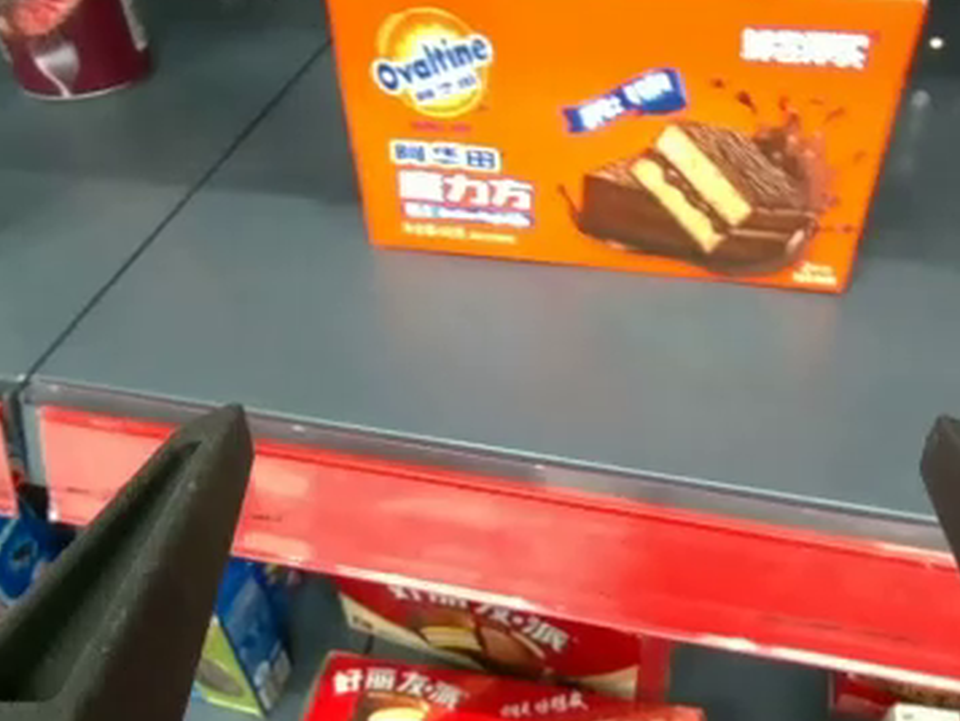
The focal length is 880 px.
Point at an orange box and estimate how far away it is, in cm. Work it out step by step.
Position in the image: (609, 125)
Edges: (353, 135), (888, 135)
Size in pixels = 888 - 353 = 535 px
True size ≈ 17.6 cm
Distance = focal length * true size / size in pixels = 880 * 17.6 / 535 = 28.9 cm
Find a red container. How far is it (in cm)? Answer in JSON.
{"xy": [60, 25], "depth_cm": 40.8}
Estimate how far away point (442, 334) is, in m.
0.304
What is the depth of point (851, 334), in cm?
30.3
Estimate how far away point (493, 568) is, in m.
0.272
